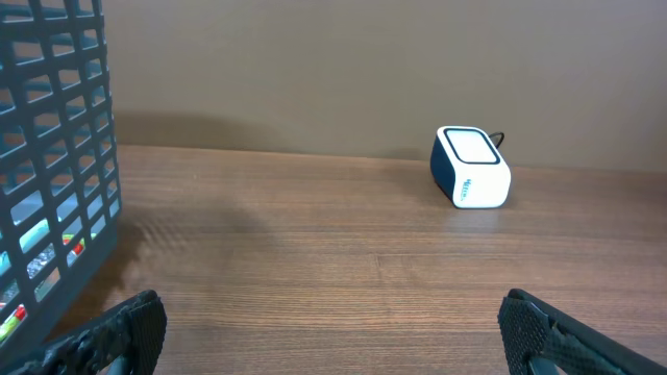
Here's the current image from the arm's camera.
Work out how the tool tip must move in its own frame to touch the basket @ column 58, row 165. 21.2 cm left, 2.5 cm down and 16.9 cm forward
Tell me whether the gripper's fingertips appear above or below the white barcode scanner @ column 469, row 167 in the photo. below
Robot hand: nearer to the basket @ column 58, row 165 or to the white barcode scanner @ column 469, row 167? basket
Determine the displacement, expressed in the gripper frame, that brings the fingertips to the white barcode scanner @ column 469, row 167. 19.2 cm right, 11.2 cm down and 37.4 cm forward
